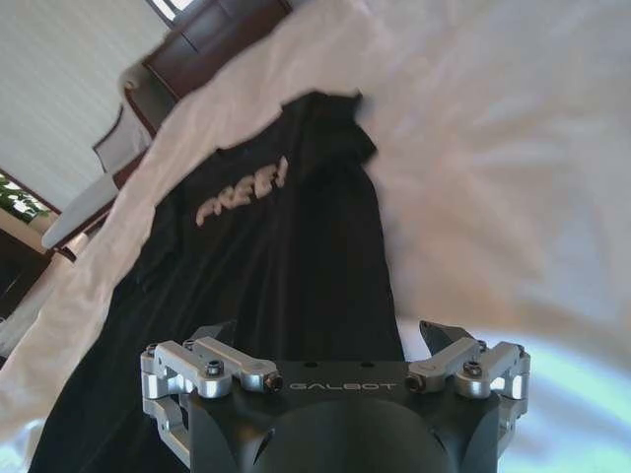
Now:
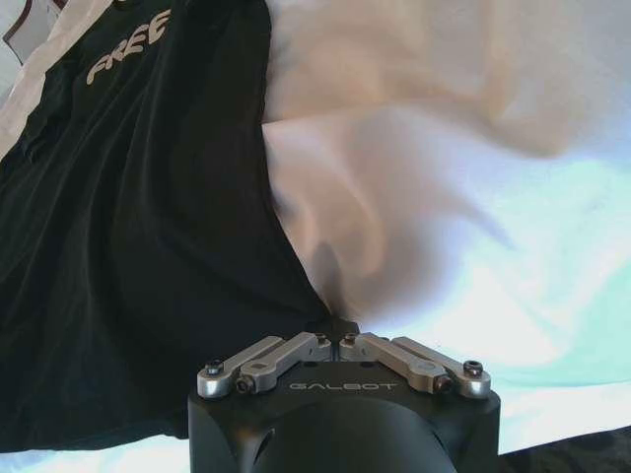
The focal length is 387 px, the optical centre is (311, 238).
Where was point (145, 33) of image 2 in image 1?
[252, 185]
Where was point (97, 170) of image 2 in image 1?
[220, 320]
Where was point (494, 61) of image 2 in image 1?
[622, 293]
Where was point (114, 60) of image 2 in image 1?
[223, 207]
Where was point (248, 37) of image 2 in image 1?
[362, 215]
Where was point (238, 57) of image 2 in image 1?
[355, 235]
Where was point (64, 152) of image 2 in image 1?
[180, 290]
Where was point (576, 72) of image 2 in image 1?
out of view
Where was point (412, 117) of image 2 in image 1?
[552, 339]
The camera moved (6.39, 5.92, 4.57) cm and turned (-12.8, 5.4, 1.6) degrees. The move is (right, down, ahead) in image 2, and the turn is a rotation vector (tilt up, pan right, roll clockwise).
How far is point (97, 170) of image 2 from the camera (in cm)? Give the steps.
Same point in image 1: (220, 320)
Lens distortion: small
Corrected for the turn = (220, 320) rotated by (12.8, -5.4, -1.6) degrees = (184, 236)
Disparity in x = 184 - 97 = 87 px
Pixels from centre = 184 - 311 = -127 px
Depth = (focal length × move right - pixels from centre × move ahead) / disparity = (387 × 6.39 - (-127) × 4.57) / 87 = (2472.93 - (-580.39)) / 87 = 3053.32 / 87 = 35.1 cm
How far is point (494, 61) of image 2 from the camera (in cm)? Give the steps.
Same point in image 1: (622, 293)
Lens distortion: small
Corrected for the turn = (622, 293) rotated by (12.8, -5.4, -1.6) degrees = (565, 198)
Disparity in y = 198 - 61 = 137 px
Pixels from centre = 198 - 238 = -40 px
Depth = (focal length × move down - pixels from centre × move ahead) / disparity = (387 × 5.92 - (-40) × 4.57) / 137 = (2291.04 - (-182.8)) / 137 = 2473.84 / 137 = 18.1 cm
